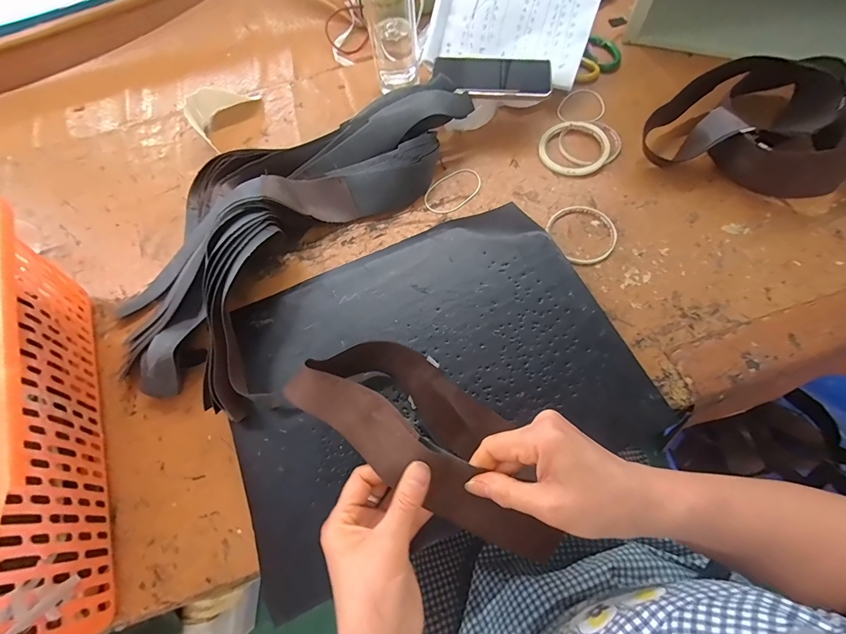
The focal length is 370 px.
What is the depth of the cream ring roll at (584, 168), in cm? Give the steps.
Edge pixels: (538, 149), (611, 149)
True span ~ 10.3 cm
Apparent span = 611 - 538 = 73 px
Distance = focal length * true span / apparent span = 370 * 10.3 / 73 = 52.2 cm
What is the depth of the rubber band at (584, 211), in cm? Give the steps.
Edge pixels: (545, 229), (617, 229)
True span ~ 9.1 cm
Apparent span = 617 - 545 = 72 px
Distance = focal length * true span / apparent span = 370 * 9.1 / 72 = 46.8 cm
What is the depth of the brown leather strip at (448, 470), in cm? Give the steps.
Edge pixels: (306, 361), (556, 551)
True span ~ 27.7 cm
Apparent span = sqrt((556 - 306)**2 + (551 - 361)**2) = 314 px
Distance = focal length * true span / apparent span = 370 * 27.7 / 314 = 32.6 cm
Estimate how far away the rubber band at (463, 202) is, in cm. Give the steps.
Edge pixels: (425, 208), (479, 174)
True span ~ 8.8 cm
Apparent span = sqrt((479 - 425)**2 + (208 - 174)**2) = 64 px
Distance = focal length * true span / apparent span = 370 * 8.8 / 64 = 50.9 cm
